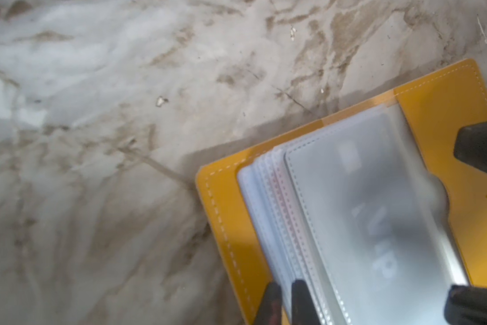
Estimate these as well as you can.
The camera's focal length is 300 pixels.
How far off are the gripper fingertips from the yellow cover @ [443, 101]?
11.7 cm
